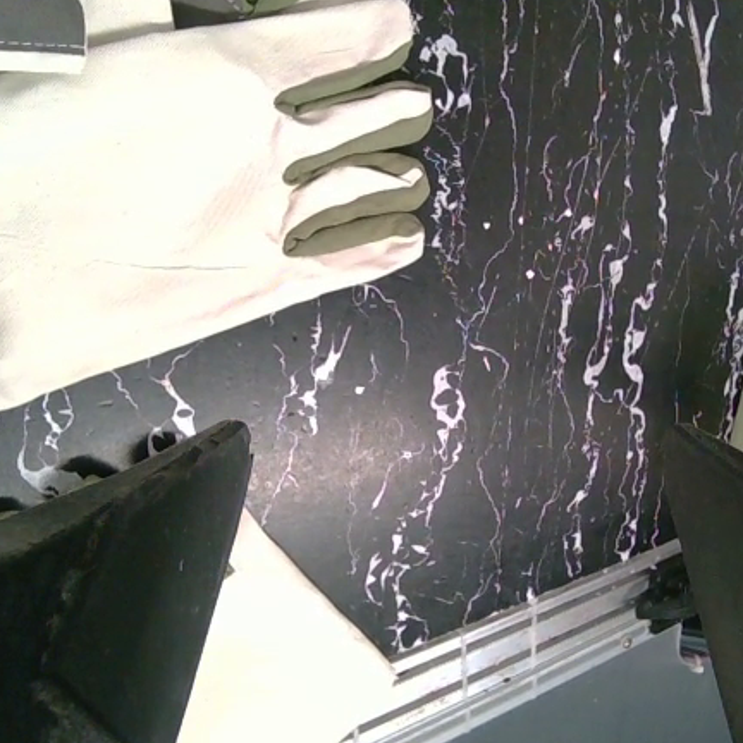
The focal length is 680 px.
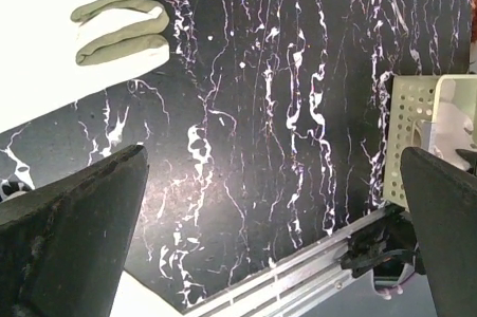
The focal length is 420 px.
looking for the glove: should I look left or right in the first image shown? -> left
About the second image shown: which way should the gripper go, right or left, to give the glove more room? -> right
